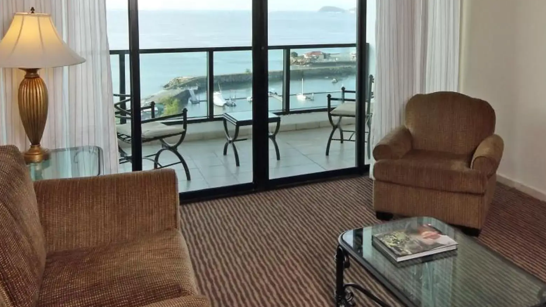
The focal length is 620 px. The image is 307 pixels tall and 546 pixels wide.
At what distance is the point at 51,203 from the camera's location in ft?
9.03

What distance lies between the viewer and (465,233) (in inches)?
146

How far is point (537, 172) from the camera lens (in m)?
4.51

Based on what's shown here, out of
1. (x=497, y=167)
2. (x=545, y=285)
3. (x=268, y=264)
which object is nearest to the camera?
(x=545, y=285)

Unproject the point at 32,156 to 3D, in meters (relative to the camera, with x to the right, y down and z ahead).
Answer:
(-1.30, 0.01, 3.64)

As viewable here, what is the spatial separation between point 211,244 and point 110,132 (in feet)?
3.39

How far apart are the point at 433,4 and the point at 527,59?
3.17 ft

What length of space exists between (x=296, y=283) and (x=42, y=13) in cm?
207

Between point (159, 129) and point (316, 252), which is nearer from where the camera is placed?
point (316, 252)

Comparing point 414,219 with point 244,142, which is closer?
point 414,219

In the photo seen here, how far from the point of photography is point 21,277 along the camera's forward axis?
2087 mm

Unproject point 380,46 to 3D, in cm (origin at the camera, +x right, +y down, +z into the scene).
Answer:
(86, -86, 490)

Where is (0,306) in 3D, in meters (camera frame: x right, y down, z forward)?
(-0.73, 0.42, 1.84)

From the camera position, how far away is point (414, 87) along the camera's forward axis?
5056 millimetres

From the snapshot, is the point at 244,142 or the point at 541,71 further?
the point at 244,142

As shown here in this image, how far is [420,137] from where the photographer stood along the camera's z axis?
14.4 feet

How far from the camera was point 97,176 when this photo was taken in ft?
9.52

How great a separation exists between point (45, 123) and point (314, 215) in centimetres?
177

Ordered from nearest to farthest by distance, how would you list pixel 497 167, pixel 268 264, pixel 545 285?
1. pixel 545 285
2. pixel 268 264
3. pixel 497 167

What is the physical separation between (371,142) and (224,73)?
1.32m

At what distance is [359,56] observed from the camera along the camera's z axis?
5078 mm

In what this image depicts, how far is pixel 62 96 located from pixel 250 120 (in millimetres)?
1415

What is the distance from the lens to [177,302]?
2.16 m
